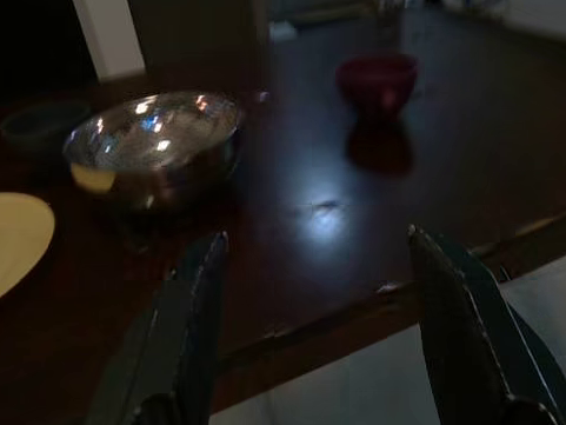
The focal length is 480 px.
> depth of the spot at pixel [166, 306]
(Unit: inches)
3.3 inches or so.
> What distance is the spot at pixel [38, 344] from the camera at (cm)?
It's 31.4 centimetres away.
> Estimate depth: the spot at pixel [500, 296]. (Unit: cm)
8.1 centimetres or so.
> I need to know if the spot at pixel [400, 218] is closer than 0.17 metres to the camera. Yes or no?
No.
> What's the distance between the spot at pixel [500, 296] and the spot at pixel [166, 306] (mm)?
roughly 56 millimetres
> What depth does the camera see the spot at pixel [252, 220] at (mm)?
I'd say 406 millimetres.
